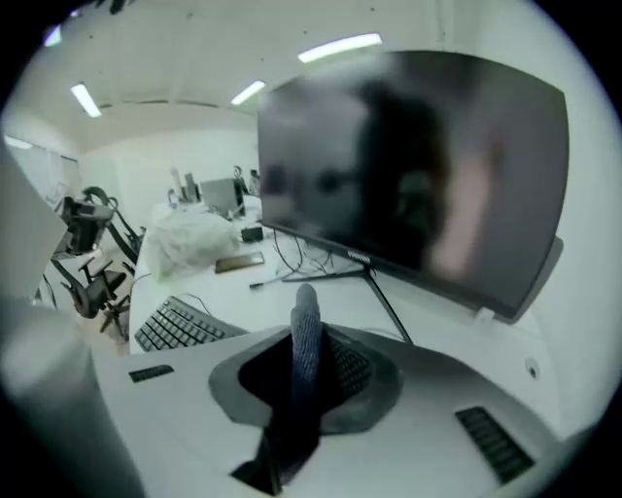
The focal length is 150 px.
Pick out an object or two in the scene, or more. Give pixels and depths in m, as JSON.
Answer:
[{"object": "monitor", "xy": [419, 166], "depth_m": 0.156}, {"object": "dark blue cloth", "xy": [304, 337], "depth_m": 0.089}]

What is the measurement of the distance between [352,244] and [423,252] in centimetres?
12.3

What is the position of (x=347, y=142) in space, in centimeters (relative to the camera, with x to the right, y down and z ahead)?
(6.0, -17.7, 20.3)

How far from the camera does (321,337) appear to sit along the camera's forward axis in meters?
0.094

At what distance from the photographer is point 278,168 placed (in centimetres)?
31.4

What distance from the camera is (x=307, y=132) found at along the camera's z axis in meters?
0.236

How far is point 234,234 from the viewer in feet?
1.572

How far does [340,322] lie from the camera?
262 millimetres

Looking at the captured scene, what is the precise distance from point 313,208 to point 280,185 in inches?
4.34

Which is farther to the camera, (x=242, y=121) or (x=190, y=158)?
(x=242, y=121)

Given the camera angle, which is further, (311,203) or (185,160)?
(185,160)

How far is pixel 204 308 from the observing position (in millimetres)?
281

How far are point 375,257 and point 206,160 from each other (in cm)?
397.7

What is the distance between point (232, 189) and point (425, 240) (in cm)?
87.2

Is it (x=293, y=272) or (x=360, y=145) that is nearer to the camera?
(x=360, y=145)

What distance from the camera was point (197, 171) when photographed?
2.539 meters

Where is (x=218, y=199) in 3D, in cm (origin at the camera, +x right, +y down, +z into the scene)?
(-64.6, -36.0, 89.6)

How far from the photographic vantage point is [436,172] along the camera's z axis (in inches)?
5.69
